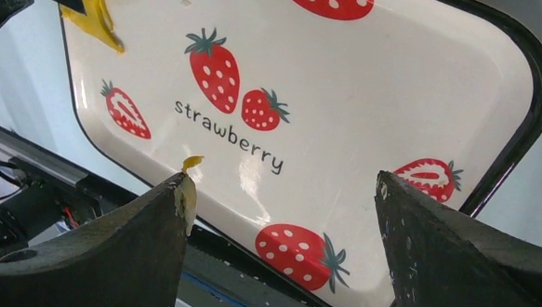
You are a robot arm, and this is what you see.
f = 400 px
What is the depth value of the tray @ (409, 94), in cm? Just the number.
22.1

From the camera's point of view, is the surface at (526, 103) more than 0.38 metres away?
no

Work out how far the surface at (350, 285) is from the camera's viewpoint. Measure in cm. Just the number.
33.2

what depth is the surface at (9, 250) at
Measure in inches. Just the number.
20.1

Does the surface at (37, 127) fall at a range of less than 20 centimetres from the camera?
no

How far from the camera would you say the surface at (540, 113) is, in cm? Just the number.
17.7

